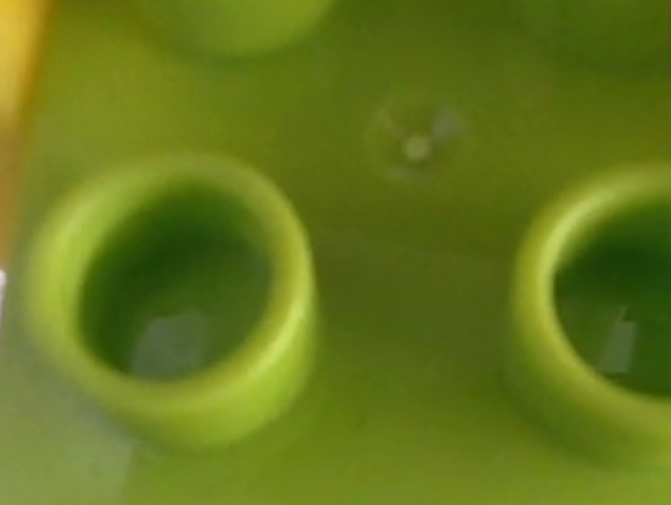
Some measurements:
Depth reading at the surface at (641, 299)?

The camera is separated from the surface at (641, 299) by 1.5 in.

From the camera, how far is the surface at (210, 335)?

In this image, the depth of the surface at (210, 335) is roughly 1.6 in.

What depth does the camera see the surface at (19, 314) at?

The camera is separated from the surface at (19, 314) by 1.6 in.

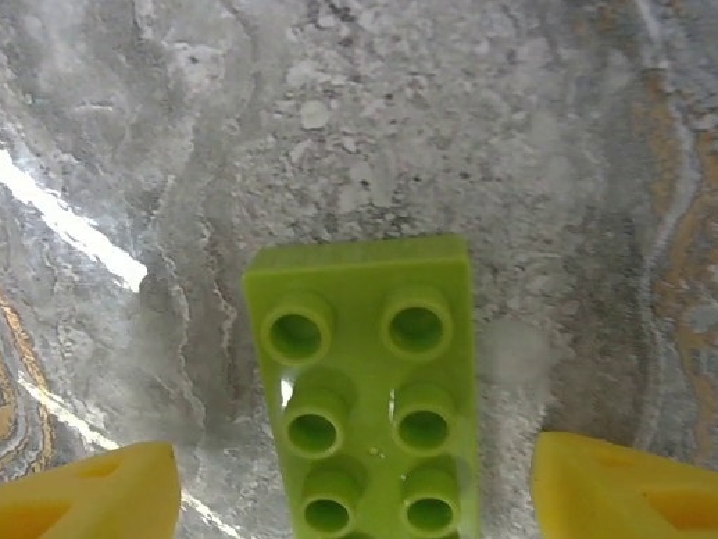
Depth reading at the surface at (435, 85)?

The camera is separated from the surface at (435, 85) by 2.8 in.

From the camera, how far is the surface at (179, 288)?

In this image, the depth of the surface at (179, 288) is roughly 3.4 in.

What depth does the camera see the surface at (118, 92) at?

The camera is separated from the surface at (118, 92) by 3.0 in.

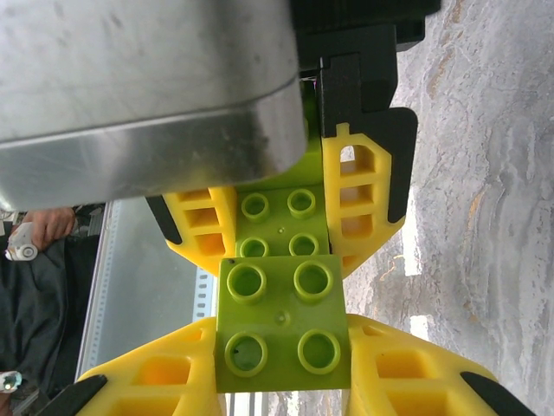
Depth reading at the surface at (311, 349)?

The camera is separated from the surface at (311, 349) by 3.0 in.

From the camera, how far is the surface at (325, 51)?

In this image, the depth of the surface at (325, 51) is roughly 3.3 in.

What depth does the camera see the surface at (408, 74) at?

The camera is separated from the surface at (408, 74) by 9.9 in.

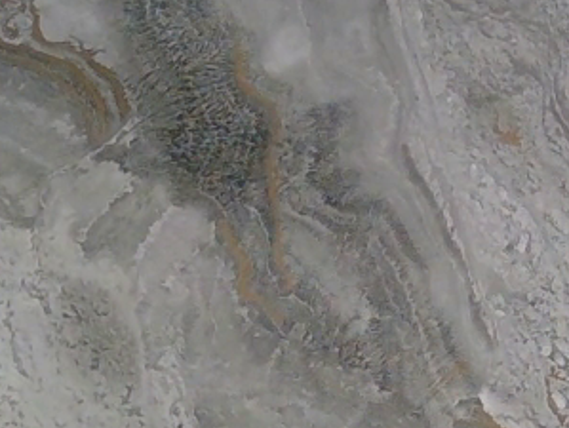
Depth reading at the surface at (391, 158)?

The camera is separated from the surface at (391, 158) by 7.9 in.

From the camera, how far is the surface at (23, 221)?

In this image, the depth of the surface at (23, 221) is roughly 6.9 in.

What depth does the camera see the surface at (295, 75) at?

The camera is separated from the surface at (295, 75) by 7.8 in.

